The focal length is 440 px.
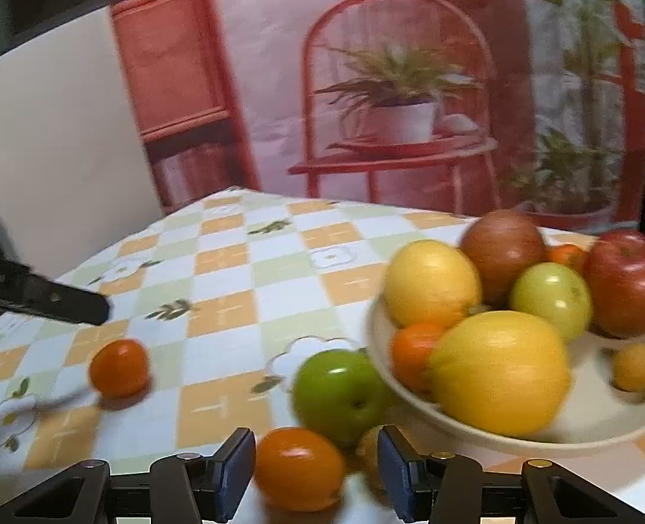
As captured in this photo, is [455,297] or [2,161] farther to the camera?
[2,161]

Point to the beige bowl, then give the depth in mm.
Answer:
[626,421], 165 mm

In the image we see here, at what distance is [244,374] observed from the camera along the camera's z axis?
0.861 feet

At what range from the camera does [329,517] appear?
0.163 metres

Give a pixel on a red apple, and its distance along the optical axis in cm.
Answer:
(629, 281), 19.8 cm

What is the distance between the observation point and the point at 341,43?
0.799 m

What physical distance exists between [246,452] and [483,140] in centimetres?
95.0

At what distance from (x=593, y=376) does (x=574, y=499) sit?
0.167 m

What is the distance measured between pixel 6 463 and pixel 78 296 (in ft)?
0.427

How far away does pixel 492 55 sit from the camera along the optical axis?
838mm

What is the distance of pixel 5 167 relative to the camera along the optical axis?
103.2 centimetres

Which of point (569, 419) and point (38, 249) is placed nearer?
point (569, 419)

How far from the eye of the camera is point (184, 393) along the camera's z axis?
254 millimetres

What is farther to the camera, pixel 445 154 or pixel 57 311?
pixel 445 154

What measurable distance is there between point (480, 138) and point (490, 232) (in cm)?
75.3

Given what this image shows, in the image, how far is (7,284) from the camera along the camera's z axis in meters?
0.162

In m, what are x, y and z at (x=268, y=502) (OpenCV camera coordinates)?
(-0.024, 0.106, 0.175)

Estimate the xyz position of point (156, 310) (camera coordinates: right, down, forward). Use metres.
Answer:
(-0.142, 0.038, 0.359)

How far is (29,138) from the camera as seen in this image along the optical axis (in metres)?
1.025
